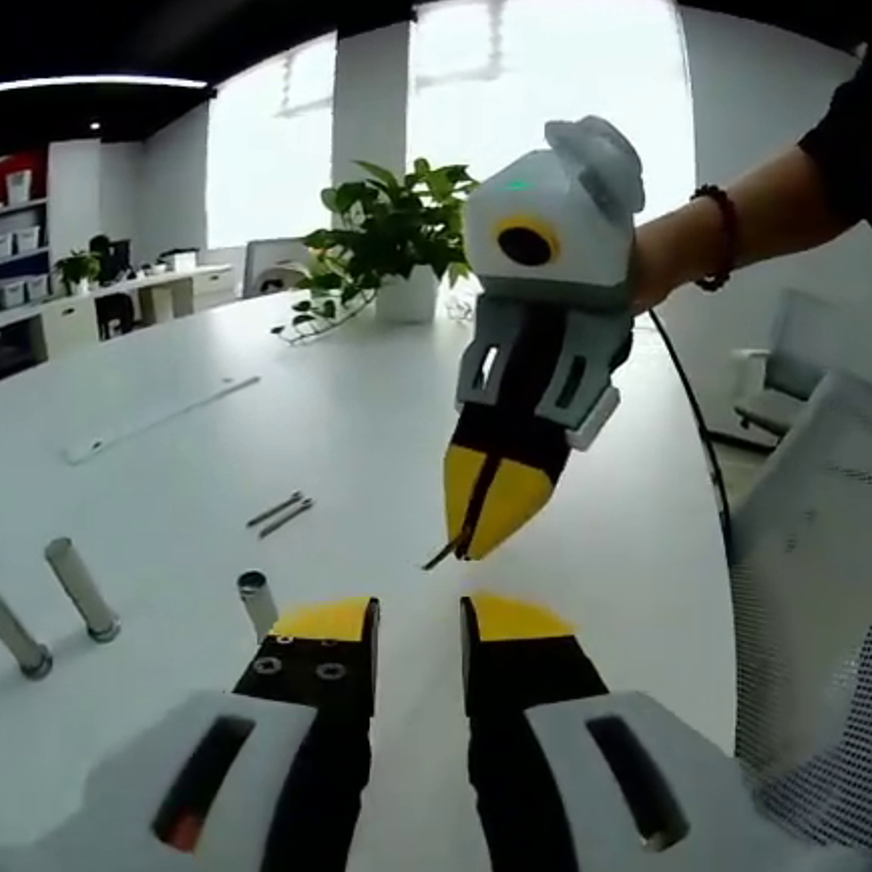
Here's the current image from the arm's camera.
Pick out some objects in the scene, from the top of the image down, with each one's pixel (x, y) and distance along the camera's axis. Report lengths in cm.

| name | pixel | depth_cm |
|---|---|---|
| green potted plant | [392, 242] | 77.4 |
| green potted plant | [77, 270] | 228.4 |
| metal cylinder | [61, 555] | 15.3 |
| metal cylinder | [254, 589] | 15.8 |

